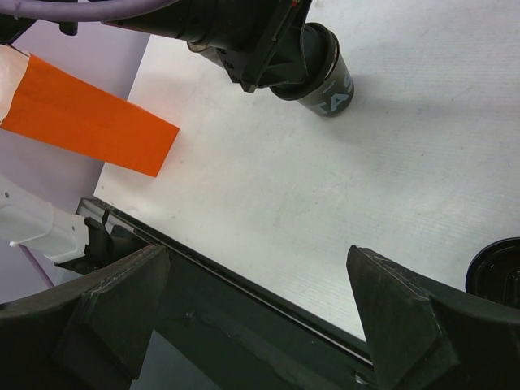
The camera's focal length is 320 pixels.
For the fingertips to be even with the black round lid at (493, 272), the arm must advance 4 cm.
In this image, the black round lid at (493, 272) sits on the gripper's right.
